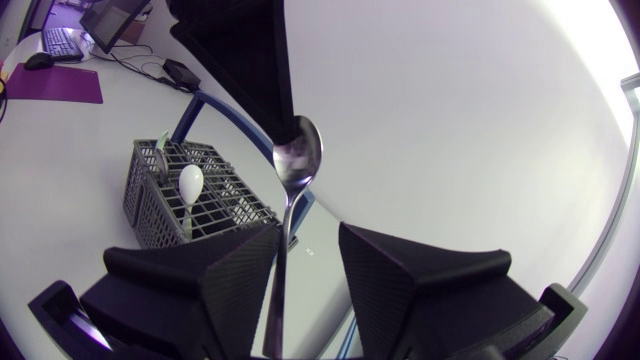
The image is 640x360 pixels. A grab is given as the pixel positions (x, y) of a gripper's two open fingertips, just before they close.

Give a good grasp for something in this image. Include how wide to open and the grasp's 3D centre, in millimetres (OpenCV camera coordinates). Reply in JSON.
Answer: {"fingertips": [[139, 178], [175, 171]], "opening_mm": 52, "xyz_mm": [-161, 7, 202]}

